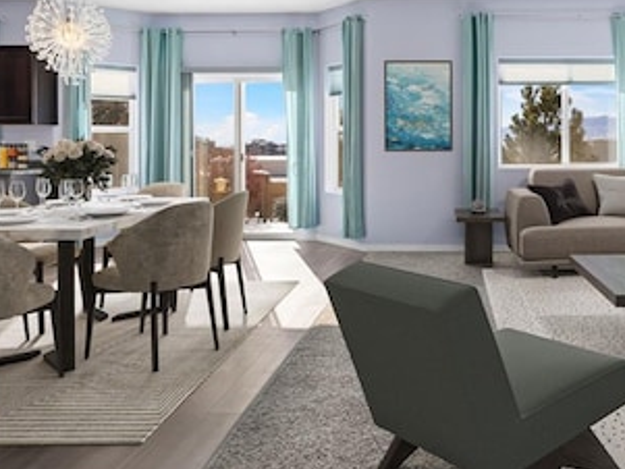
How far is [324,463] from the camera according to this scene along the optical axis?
8.07 feet

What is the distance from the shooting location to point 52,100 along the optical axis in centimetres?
740

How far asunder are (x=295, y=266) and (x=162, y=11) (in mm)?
3562

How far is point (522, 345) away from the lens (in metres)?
2.24

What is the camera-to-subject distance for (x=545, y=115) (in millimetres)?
6417

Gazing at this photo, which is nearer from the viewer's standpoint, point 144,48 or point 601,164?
point 601,164

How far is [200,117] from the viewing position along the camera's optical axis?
797 centimetres

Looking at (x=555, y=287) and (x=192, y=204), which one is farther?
(x=555, y=287)

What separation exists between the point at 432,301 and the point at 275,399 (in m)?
1.57

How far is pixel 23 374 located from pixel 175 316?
1108 millimetres

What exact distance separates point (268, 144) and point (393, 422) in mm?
6115

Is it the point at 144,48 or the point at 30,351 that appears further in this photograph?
the point at 144,48

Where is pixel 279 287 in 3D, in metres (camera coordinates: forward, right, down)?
(5.32, -0.23, 0.41)

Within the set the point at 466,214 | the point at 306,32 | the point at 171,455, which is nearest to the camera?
the point at 171,455

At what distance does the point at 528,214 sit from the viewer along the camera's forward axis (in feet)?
17.3

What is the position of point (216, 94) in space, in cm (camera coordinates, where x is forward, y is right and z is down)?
(790, -112, -173)

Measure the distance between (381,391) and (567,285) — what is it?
3355mm

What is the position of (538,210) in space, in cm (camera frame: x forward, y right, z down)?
(528, 199, -20)

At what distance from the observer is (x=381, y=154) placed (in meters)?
6.72

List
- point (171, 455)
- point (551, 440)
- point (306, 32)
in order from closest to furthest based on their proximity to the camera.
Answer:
point (551, 440), point (171, 455), point (306, 32)

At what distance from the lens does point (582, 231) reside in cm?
504

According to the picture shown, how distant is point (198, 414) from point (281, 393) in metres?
0.37

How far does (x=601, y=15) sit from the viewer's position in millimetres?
6011
